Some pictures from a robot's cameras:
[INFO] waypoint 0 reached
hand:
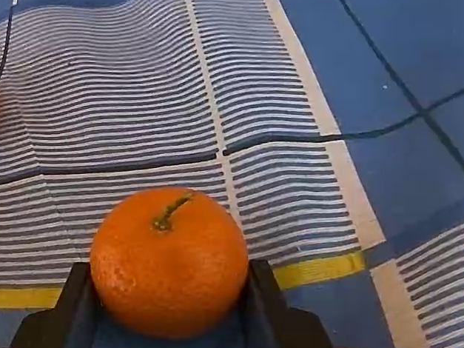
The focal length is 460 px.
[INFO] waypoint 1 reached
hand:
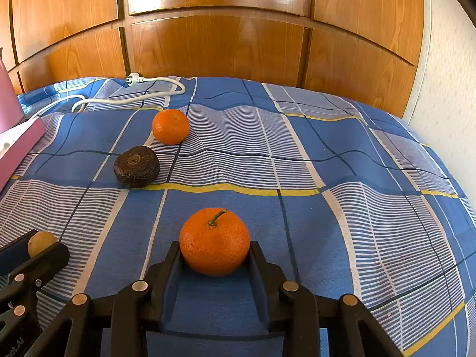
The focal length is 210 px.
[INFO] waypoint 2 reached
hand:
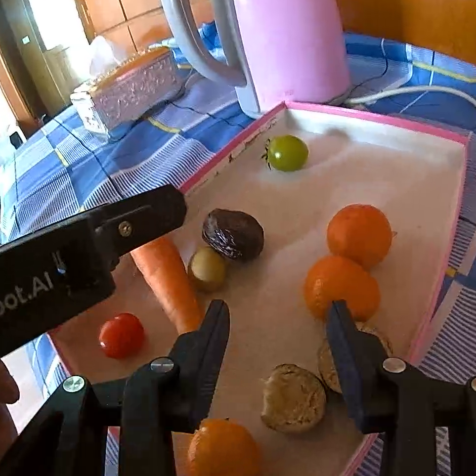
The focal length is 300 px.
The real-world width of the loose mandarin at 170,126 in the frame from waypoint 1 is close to four centimetres.
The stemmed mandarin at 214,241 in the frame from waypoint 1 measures four centimetres across.
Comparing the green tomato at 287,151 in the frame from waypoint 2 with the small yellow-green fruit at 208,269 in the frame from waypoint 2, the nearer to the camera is the small yellow-green fruit.
